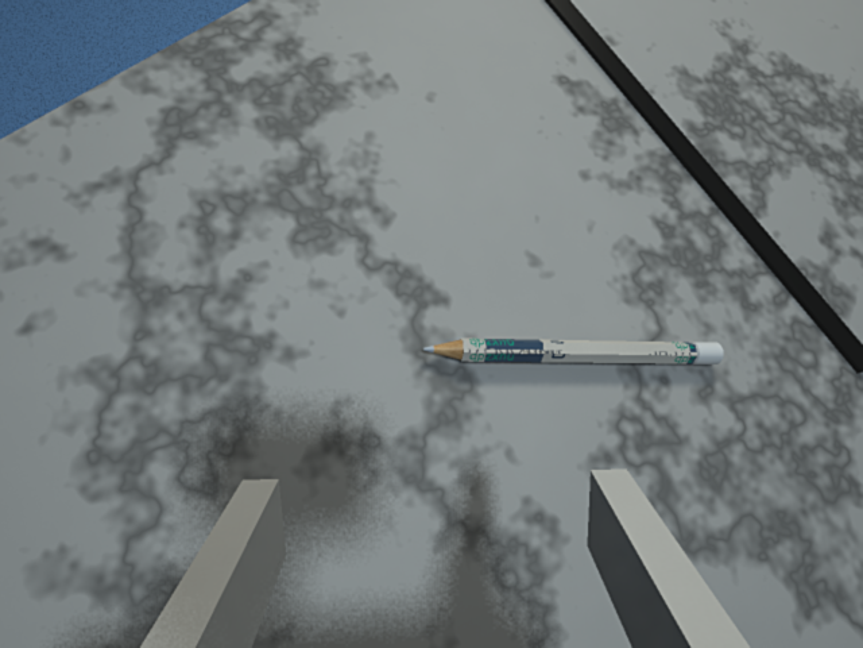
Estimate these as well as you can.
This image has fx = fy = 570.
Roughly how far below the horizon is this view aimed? ~68°.
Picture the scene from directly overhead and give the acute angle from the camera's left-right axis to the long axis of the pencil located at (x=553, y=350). ~2°.
